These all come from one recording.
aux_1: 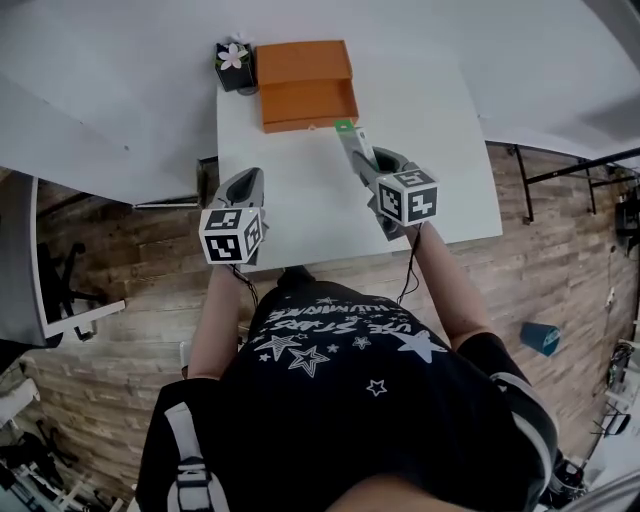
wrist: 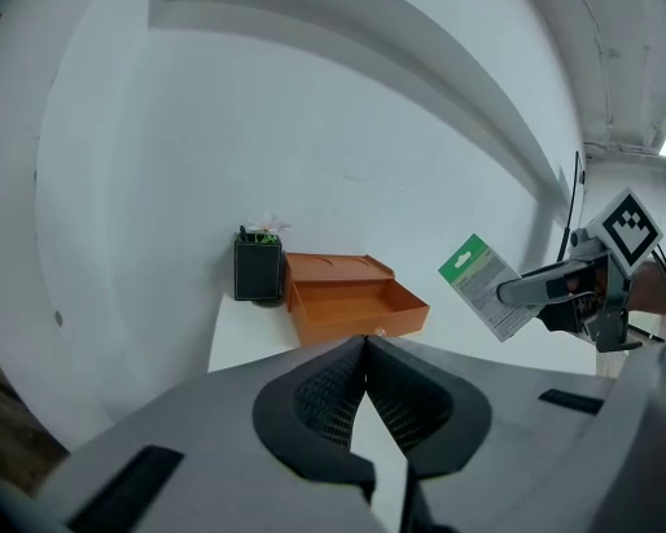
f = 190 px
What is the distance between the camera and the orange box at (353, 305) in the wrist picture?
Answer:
roughly 0.463 m
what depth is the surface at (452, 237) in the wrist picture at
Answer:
roughly 0.740 m
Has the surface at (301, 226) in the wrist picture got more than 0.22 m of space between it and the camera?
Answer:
yes
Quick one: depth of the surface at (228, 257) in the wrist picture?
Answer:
roughly 0.470 m
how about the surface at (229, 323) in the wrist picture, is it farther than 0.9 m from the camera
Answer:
no
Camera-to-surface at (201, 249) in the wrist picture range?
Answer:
roughly 0.440 m
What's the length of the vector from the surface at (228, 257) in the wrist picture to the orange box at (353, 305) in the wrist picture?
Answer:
roughly 0.326 m
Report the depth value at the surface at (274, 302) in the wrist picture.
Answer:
roughly 0.442 m
